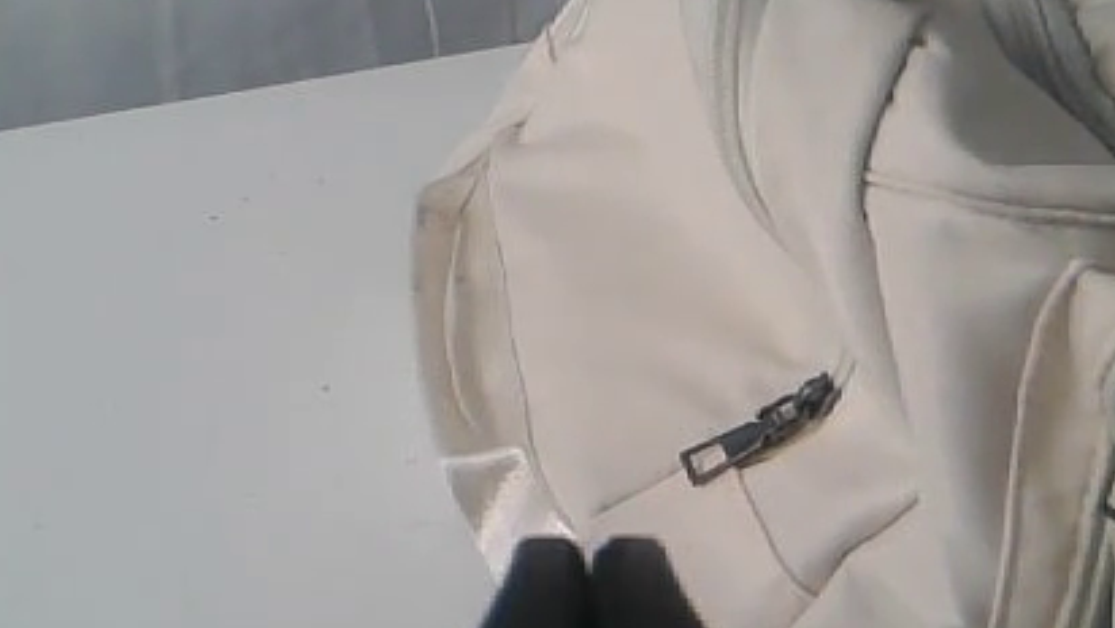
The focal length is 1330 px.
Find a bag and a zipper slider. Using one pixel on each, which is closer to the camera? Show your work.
Bag: at (1048, 231), depth ≈ 22.6 cm
Zipper slider: at (737, 447), depth ≈ 31.9 cm
Depths: 22.6 < 31.9
Closer: bag
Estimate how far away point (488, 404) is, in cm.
38.5
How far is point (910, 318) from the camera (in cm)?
24.0
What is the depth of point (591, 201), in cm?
42.1
